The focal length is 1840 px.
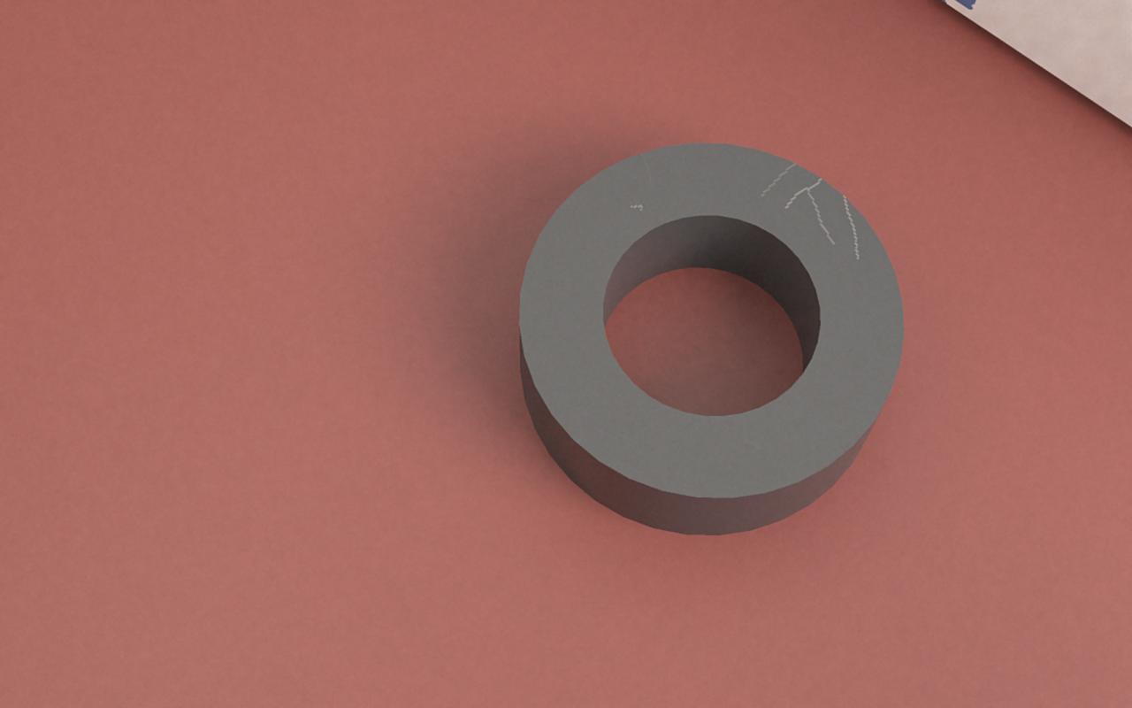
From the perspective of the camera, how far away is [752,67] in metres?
0.307

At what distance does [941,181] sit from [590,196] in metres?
0.062

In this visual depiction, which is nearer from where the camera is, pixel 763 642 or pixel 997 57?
pixel 763 642

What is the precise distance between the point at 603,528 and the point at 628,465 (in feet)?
0.064

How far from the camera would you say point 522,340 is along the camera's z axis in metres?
0.268

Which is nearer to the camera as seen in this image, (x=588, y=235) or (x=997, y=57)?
(x=588, y=235)

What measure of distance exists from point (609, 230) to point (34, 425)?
93 millimetres

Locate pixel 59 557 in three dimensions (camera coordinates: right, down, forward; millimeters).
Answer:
(-75, 30, 274)

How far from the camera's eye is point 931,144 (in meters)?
0.302

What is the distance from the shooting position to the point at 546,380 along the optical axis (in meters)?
0.265

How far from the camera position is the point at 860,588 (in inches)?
10.80

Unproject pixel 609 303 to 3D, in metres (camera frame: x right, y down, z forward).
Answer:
(0.007, -0.008, 0.284)

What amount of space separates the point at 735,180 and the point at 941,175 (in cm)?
4.2

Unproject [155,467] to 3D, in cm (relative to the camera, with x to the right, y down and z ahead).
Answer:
(-6.2, 1.7, 27.9)

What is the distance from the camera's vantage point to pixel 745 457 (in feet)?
0.858

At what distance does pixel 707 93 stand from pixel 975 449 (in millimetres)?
73

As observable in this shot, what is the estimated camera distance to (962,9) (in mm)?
306

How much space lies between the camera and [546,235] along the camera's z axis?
0.274m

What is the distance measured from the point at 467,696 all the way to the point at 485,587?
1.7 cm

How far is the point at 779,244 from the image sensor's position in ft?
0.904
